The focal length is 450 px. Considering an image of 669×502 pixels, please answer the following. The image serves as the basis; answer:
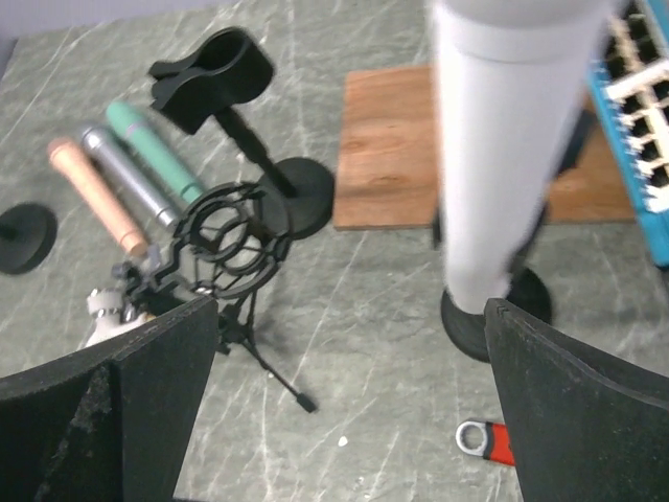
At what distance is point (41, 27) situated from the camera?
2.771ft

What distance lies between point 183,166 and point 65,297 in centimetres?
23.6

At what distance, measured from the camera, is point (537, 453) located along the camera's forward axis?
0.325 feet

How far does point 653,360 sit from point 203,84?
1.530 feet

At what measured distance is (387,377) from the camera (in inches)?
18.55

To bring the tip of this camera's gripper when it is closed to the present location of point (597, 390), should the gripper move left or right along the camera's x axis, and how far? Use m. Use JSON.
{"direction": "right", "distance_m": 0.039}

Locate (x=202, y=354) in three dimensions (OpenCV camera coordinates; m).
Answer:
(-0.039, 0.031, 0.139)

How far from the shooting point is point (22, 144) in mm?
758

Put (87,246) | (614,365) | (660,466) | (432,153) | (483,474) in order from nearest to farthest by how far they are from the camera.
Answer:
1. (660,466)
2. (614,365)
3. (483,474)
4. (432,153)
5. (87,246)

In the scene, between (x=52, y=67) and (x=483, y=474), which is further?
(x=52, y=67)

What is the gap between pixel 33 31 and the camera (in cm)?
85.4

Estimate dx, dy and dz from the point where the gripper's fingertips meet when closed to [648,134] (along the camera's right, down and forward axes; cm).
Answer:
(14.7, -7.4, 5.7)

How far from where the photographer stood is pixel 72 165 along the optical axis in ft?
2.15

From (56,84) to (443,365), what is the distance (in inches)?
30.40

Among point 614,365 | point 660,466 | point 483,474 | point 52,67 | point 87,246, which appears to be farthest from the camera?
point 52,67

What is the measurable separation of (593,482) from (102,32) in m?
0.94

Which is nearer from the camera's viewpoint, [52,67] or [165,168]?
[165,168]

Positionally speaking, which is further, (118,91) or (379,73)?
(118,91)

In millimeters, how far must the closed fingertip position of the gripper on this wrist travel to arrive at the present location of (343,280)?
372

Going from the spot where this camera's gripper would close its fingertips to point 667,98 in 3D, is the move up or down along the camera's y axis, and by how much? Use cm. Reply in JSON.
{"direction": "up", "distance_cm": 9.1}

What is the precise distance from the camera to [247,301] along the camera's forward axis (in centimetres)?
54.4

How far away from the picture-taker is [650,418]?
58mm

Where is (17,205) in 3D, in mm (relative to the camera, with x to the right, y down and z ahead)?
(-463, -67, 691)

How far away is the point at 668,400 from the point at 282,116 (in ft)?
2.00

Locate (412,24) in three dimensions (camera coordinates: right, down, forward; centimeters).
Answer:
(10.7, -31.2, 61.5)

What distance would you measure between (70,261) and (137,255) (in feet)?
0.36

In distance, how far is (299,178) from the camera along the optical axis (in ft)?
1.84
